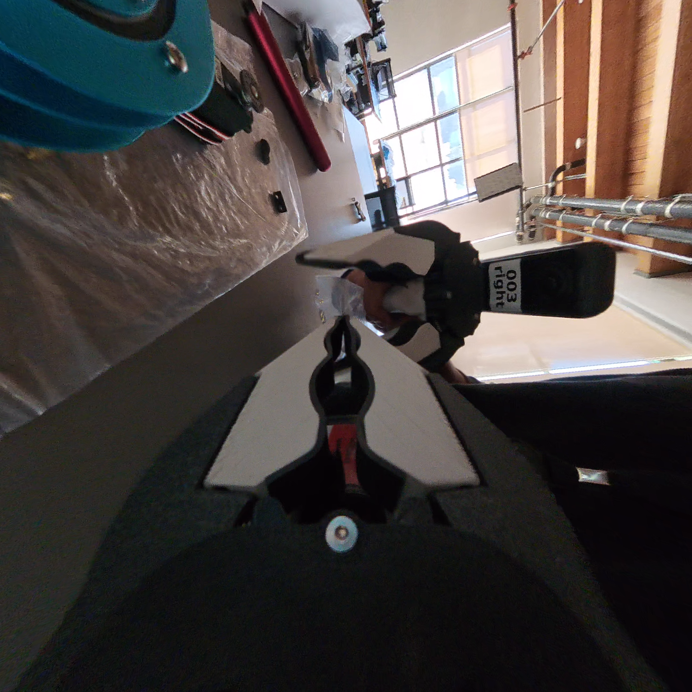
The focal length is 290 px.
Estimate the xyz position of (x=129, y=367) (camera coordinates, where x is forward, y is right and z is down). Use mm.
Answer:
(132, -99, 10)

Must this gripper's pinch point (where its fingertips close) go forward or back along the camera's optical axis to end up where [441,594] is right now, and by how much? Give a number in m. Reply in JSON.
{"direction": "back", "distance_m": 0.108}

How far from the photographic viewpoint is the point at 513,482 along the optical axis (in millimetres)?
64

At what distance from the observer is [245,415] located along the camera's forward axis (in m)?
0.08

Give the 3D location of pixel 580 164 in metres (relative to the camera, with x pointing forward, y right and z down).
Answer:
(4.113, 3.322, -2.576)

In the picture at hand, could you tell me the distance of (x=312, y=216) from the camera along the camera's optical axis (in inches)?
14.28

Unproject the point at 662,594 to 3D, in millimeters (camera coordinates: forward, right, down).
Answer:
(151, 164, 129)

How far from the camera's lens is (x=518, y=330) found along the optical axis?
2.96 m

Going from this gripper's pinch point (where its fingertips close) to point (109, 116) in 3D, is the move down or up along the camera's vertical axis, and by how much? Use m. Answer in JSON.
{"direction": "up", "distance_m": 0.044}

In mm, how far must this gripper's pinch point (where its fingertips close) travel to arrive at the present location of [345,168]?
504

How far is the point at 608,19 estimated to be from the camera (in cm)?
300.5

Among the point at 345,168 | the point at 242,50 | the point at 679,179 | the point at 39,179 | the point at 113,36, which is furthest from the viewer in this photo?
the point at 679,179

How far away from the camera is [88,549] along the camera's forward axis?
0.11 meters

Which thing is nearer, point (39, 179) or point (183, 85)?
point (183, 85)

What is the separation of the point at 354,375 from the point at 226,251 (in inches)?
5.84

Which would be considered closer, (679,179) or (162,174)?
(162,174)

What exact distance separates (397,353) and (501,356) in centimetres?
296.2

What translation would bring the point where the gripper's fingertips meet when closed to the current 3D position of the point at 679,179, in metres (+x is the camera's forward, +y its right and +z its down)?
(2.414, 2.952, -1.459)

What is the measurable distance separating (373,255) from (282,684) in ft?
0.54

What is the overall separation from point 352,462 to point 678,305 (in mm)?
3474

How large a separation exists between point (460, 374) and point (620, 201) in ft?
12.15

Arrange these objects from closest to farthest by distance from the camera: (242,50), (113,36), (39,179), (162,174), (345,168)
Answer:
(113,36) < (39,179) < (162,174) < (242,50) < (345,168)

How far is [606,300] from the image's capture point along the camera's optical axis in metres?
0.17

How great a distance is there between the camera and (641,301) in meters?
2.62

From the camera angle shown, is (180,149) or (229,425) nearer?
(229,425)

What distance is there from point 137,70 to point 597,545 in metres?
0.30

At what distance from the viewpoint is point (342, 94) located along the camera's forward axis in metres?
0.59
